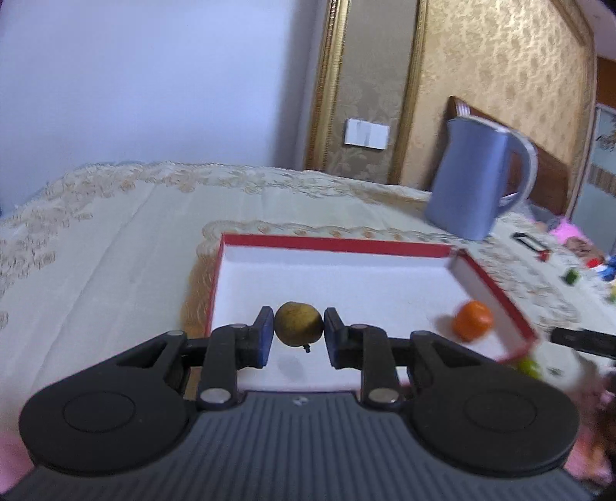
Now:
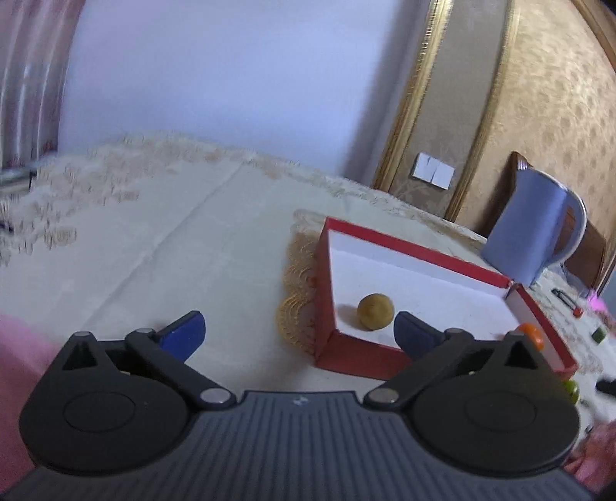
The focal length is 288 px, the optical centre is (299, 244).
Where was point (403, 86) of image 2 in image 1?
[317, 55]
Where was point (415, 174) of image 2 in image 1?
[347, 141]
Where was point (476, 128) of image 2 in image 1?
[404, 81]
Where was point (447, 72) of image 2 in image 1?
[362, 31]
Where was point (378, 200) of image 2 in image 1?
[304, 183]
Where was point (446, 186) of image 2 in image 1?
[383, 146]
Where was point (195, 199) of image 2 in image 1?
[104, 244]
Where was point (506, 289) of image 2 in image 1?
[449, 257]
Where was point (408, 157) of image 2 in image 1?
[336, 126]
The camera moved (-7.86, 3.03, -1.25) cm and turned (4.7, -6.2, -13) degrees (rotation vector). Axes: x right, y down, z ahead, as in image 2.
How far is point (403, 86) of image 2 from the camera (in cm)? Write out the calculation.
Match in image 1: (317, 55)
Lens distortion: too large to triangulate
Depth ~ 80.7 cm
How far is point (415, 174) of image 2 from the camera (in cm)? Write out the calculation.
Match in image 1: (347, 141)
Lens distortion: too large to triangulate
Depth ~ 93.6 cm
